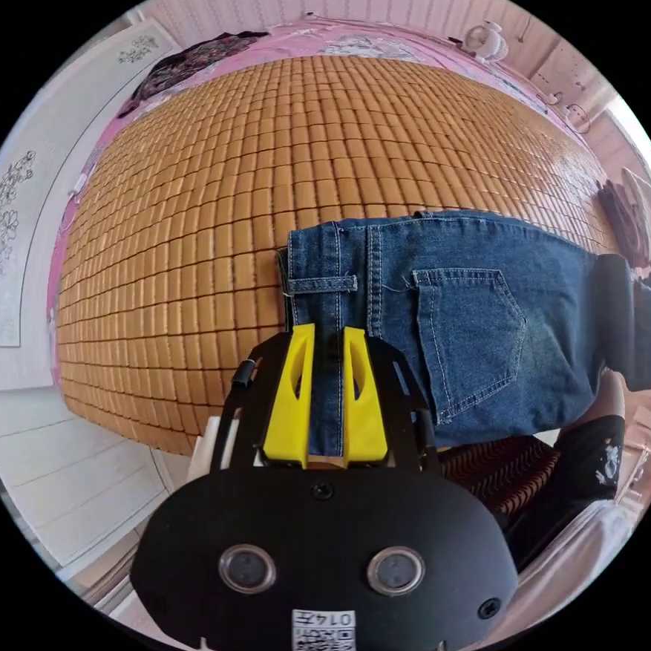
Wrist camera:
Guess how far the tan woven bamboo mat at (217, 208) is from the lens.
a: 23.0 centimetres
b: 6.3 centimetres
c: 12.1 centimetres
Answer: a
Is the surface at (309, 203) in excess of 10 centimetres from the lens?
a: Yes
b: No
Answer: a
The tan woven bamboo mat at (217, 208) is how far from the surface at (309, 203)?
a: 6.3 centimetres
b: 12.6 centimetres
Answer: b
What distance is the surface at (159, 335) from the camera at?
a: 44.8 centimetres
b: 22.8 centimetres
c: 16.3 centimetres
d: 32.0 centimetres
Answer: b
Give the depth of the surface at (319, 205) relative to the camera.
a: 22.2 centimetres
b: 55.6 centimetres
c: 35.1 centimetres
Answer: a
